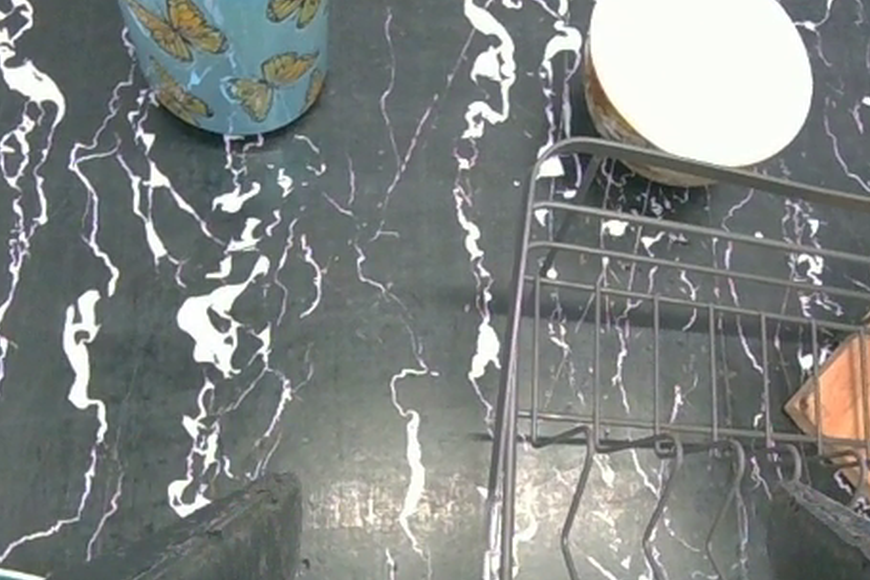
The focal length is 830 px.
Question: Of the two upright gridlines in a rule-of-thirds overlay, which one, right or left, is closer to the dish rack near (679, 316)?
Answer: Right

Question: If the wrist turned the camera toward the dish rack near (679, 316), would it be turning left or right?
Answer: Right

